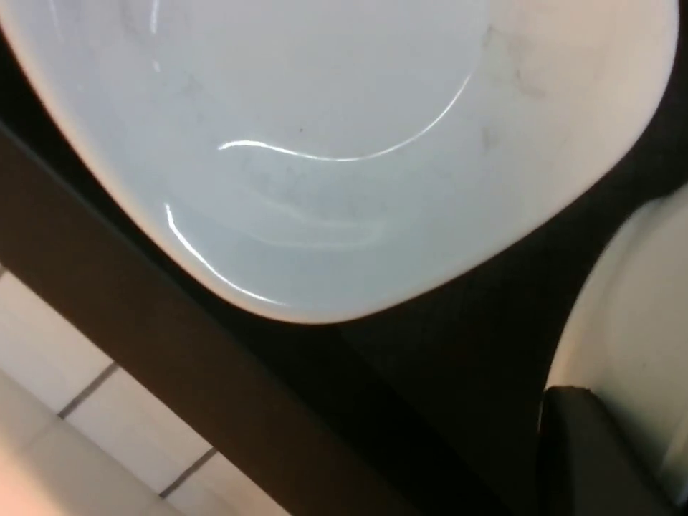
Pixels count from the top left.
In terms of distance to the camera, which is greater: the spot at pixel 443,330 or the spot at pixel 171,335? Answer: My answer is the spot at pixel 443,330.
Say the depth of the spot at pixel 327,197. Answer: It's 158 mm away.
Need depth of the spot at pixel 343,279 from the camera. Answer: Approximately 154 mm.
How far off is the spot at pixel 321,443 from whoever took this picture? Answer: The depth is 162 mm.
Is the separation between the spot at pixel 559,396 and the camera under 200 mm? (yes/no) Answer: yes
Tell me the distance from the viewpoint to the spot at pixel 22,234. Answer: Approximately 143 mm.
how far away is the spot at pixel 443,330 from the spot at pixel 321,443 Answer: About 47 mm apart.
